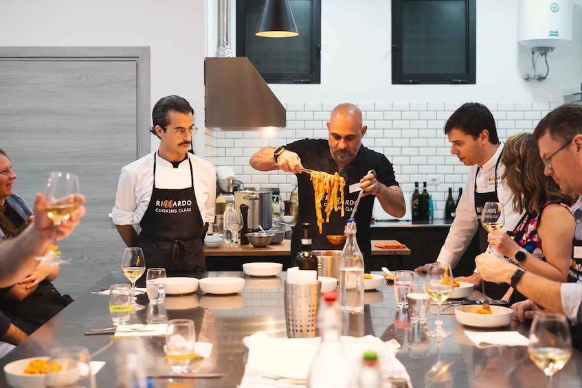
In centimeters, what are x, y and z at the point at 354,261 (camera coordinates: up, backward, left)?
(-29, -285, -27)

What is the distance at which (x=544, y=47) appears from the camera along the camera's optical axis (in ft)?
23.7

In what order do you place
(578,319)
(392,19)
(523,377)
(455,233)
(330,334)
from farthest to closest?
(392,19)
(455,233)
(578,319)
(523,377)
(330,334)

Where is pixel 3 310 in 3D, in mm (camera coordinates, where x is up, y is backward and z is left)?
(-569, -3322, 1411)

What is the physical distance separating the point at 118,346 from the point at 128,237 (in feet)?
7.08

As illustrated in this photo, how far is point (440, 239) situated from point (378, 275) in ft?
11.2

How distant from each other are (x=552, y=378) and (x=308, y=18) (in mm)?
6042

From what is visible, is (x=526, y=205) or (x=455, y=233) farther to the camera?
(x=455, y=233)

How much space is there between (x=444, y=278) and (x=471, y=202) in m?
1.97

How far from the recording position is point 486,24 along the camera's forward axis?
24.3ft

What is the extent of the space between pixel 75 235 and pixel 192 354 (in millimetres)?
3972

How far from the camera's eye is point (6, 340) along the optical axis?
2.90m

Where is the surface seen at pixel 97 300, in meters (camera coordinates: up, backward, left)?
(-0.47, -2.99, 0.86)

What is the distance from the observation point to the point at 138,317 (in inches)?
103

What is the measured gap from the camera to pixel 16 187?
562cm

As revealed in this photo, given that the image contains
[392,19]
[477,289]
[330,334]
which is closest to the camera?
[330,334]

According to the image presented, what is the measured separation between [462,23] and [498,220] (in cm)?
505

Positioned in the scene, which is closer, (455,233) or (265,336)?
(265,336)

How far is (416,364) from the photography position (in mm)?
2041

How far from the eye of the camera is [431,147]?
7445mm

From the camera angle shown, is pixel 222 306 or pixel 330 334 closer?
pixel 330 334

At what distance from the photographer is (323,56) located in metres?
7.43

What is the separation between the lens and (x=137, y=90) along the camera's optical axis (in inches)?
223
